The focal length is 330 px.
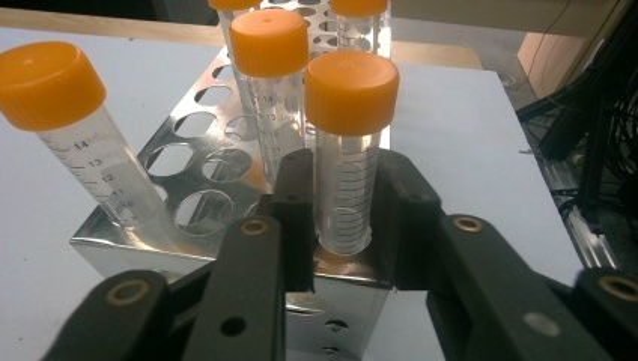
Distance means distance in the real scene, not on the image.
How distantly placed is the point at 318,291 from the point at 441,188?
14.8 cm

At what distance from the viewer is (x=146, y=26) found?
44.4 cm

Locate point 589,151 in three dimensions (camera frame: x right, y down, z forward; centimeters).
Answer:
(90.3, -9.8, 108.4)

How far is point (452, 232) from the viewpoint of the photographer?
0.070m

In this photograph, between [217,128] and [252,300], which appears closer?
[252,300]

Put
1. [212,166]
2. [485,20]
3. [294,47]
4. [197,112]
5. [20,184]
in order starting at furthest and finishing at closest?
[485,20], [20,184], [197,112], [212,166], [294,47]

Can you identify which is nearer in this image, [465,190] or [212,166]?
[212,166]

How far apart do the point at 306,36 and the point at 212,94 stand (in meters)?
0.097

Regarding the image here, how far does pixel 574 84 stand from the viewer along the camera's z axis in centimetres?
108.8

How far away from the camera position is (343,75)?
0.061 m

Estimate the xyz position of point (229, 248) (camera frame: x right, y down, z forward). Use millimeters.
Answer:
(-18, 14, 65)

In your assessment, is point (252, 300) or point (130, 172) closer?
point (252, 300)

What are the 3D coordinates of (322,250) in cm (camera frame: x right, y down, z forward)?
(0.1, 2.1, 9.8)

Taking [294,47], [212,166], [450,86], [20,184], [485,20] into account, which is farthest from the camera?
[485,20]

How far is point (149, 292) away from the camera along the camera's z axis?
0.056 meters

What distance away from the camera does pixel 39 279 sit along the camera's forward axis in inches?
6.74

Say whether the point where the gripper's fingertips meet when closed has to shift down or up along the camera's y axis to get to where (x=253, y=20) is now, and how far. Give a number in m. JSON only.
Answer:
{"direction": "up", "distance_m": 0.050}

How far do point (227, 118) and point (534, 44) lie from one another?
2036 mm

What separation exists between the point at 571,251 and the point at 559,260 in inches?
0.47

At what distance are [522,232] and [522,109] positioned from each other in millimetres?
1234

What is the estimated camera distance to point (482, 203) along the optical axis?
0.704ft

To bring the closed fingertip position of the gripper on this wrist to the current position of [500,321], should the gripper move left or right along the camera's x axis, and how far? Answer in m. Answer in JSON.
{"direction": "right", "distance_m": 0.018}

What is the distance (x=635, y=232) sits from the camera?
41.41 inches

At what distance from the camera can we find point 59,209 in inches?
7.96

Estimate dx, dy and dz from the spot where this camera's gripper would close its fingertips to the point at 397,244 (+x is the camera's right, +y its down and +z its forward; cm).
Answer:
(1.0, 0.9, -3.4)

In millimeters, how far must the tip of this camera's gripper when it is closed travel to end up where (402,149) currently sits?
152

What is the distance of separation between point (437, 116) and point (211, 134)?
8.12 inches
